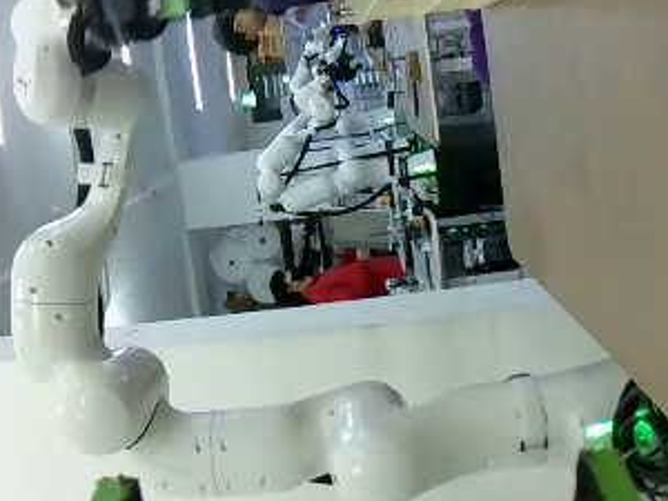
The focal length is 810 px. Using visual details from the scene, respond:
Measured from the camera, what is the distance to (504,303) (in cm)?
172.2

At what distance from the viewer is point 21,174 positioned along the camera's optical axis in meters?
3.08

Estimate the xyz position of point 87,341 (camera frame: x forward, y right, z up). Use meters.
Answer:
(0.935, -0.294, -0.110)

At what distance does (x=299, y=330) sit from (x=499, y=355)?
1.440ft

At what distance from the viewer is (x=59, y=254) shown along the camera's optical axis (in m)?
0.91

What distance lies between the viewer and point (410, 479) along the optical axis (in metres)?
0.89

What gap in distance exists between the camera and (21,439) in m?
1.85

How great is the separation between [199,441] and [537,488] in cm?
106.1

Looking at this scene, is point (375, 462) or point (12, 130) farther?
point (12, 130)

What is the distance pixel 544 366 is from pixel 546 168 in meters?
1.01

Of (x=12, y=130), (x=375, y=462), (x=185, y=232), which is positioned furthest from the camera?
(x=185, y=232)

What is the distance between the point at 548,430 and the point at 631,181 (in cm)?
41.5

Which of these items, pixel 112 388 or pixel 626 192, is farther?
pixel 112 388

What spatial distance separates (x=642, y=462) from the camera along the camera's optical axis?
0.80 m

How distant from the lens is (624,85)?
21.49 inches

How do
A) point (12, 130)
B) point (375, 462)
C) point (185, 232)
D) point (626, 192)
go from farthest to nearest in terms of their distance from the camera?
point (185, 232), point (12, 130), point (375, 462), point (626, 192)

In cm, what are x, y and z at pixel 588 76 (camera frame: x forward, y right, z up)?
(62.1, 20.6, 13.9)

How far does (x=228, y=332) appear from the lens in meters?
1.80

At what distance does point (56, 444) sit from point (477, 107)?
8.359 ft

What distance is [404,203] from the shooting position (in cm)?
272.6

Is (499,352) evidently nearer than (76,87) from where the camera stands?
No

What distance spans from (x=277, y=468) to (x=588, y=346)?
998 mm

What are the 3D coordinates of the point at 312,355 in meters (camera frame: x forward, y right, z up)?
(1.737, -0.045, -0.226)
